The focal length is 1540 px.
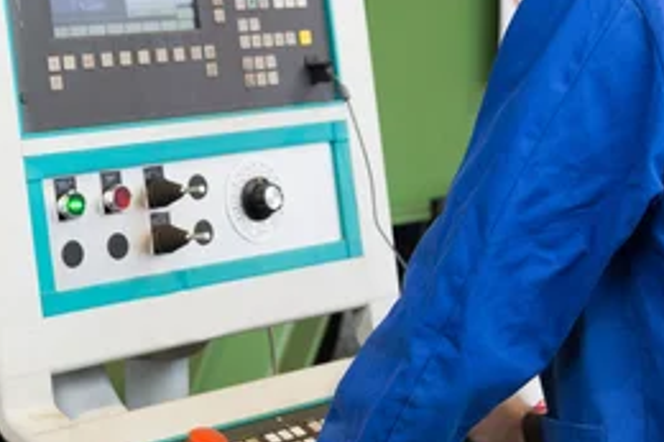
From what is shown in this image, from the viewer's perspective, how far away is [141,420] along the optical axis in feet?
4.86

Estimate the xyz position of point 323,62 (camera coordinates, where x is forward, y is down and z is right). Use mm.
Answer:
(1695, -175, -10)

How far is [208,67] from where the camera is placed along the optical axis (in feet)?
5.27

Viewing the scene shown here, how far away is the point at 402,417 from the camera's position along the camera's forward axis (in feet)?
3.74

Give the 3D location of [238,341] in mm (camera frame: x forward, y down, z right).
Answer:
(2378, 184, -143)

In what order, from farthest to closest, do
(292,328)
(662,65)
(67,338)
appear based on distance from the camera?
(292,328), (67,338), (662,65)

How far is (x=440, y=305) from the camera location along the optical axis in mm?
1123

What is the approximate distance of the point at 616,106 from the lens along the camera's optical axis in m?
1.09

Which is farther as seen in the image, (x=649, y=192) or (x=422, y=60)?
(x=422, y=60)

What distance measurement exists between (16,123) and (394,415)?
501 millimetres

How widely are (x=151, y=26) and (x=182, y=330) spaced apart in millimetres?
312

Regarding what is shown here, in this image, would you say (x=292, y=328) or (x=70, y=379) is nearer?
(x=70, y=379)

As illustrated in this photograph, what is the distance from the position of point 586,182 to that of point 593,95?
0.20 feet

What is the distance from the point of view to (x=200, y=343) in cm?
161

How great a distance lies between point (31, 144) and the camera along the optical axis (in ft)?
4.74

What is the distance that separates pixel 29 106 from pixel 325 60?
38 cm

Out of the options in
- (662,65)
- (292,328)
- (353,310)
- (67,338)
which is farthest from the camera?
(292,328)

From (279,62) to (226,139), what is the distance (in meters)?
0.11

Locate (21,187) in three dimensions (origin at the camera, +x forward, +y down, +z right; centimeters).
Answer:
(143, -3, -29)

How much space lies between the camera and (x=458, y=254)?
3.67 feet

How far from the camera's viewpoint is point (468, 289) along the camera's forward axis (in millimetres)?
1114

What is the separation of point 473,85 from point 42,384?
4.54ft

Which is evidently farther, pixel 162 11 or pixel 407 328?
pixel 162 11
